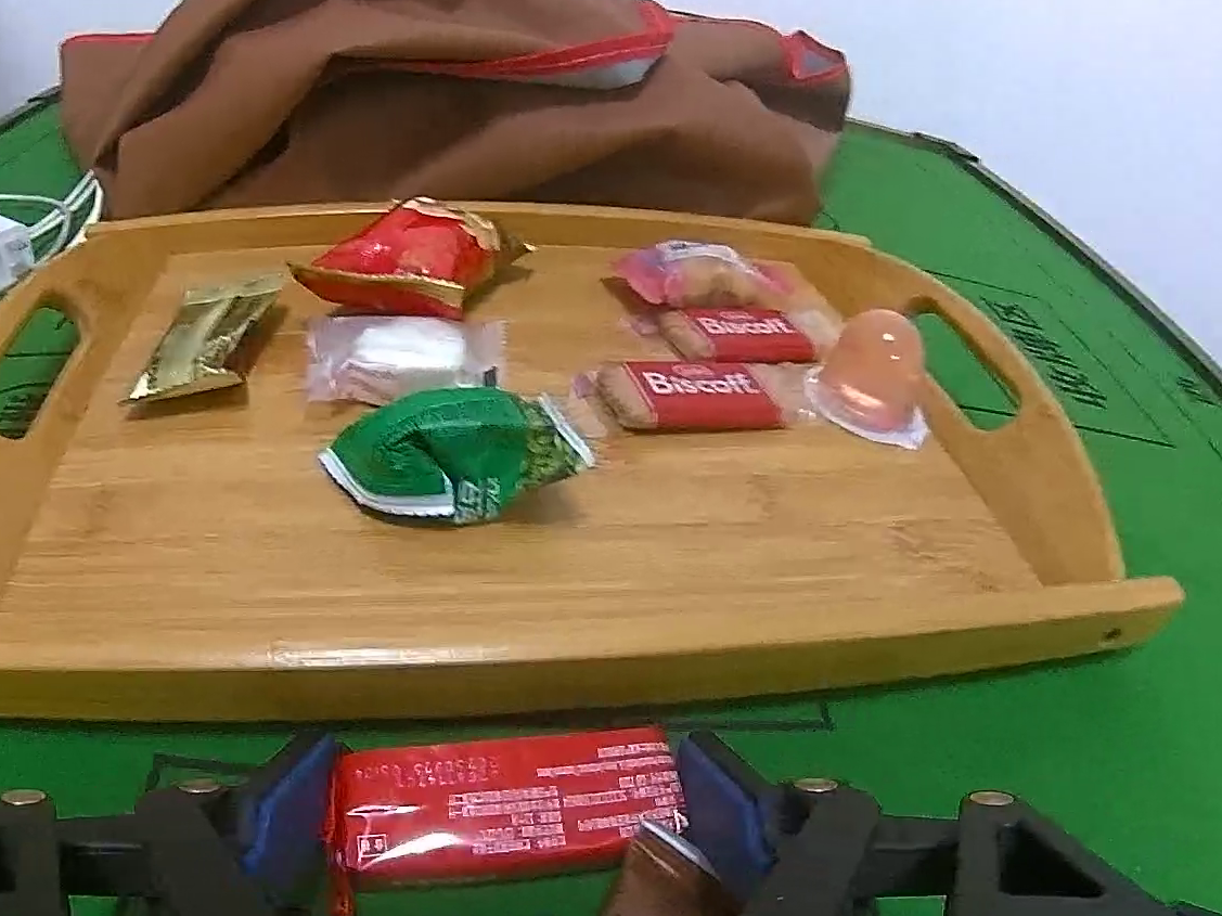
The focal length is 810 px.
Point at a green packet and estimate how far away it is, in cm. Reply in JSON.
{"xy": [448, 453], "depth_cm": 19.5}
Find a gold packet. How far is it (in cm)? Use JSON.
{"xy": [194, 356], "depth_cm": 23.7}
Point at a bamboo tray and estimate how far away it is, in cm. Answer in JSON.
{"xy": [104, 566], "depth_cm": 19.0}
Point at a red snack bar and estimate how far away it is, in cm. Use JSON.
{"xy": [531, 805], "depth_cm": 14.5}
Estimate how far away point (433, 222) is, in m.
0.27
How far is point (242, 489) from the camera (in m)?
0.21
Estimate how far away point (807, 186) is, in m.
0.34
